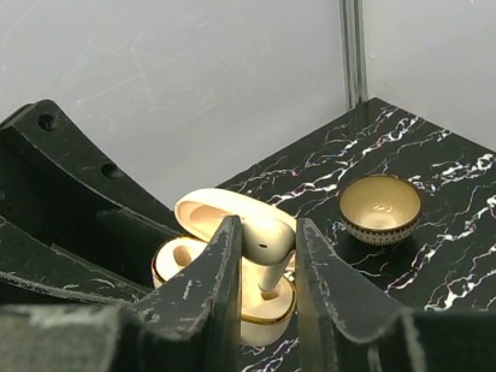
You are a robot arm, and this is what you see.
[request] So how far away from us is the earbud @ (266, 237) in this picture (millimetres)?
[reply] 147 millimetres
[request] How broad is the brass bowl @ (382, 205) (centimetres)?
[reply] 11 centimetres
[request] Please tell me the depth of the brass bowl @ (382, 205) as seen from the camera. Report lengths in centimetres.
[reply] 66 centimetres
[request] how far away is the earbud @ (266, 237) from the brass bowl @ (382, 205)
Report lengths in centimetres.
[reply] 53 centimetres
